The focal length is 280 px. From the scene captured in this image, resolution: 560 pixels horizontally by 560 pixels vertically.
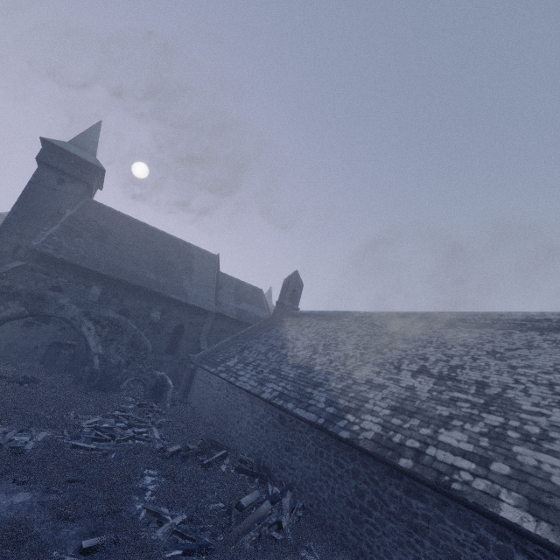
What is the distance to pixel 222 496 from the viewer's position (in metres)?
8.41

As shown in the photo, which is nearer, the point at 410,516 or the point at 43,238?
the point at 410,516

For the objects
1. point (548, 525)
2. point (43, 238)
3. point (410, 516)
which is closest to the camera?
point (548, 525)

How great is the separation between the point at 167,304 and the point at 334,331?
1367 cm

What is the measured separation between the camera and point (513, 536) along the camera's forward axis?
5.21 metres

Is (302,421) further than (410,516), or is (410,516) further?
(302,421)

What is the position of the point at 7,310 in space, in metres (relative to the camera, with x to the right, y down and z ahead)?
(-14.05, 1.56, 14.43)

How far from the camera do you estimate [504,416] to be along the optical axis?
7363 millimetres

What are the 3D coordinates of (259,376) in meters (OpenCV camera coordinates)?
(-1.09, 5.12, 14.84)

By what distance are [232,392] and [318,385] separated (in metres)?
5.76

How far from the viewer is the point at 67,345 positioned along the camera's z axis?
17.7m

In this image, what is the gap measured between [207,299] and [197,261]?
15.2ft

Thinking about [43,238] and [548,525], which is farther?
[43,238]

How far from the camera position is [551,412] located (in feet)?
23.0

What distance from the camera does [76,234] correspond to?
20.9 m

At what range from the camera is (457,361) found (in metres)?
10.3

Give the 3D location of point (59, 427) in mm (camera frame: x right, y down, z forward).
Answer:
(-7982, 5348, 10156)

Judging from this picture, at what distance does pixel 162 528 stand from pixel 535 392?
1027cm

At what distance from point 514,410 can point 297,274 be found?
66.8ft

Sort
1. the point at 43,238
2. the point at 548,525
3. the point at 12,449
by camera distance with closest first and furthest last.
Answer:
the point at 548,525
the point at 12,449
the point at 43,238

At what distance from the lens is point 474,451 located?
264 inches

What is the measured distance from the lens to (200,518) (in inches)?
281

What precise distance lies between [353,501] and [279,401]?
183 inches
